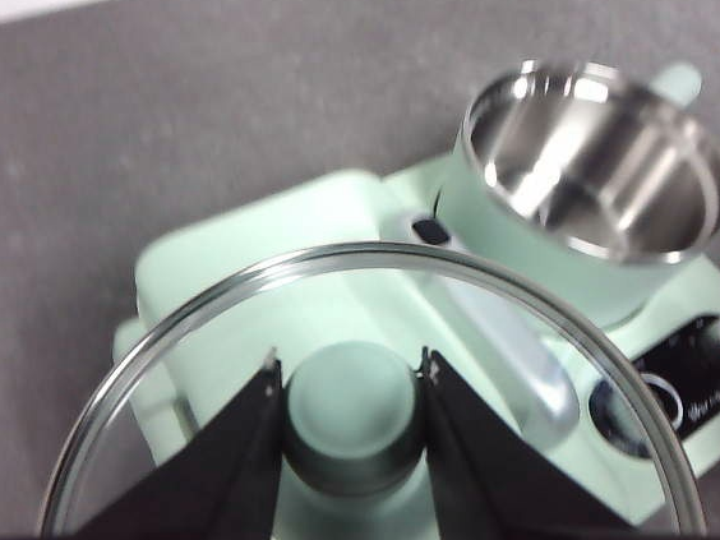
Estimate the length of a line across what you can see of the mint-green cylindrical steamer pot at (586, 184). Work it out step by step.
Real size: about 15.2 cm
Edge pixels: (477, 98), (713, 236)
Apparent size = sqrt((713 - 477)^2 + (236 - 98)^2) = 273 px
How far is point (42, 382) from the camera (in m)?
0.364
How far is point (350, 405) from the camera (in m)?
0.111
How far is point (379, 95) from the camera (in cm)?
55.3
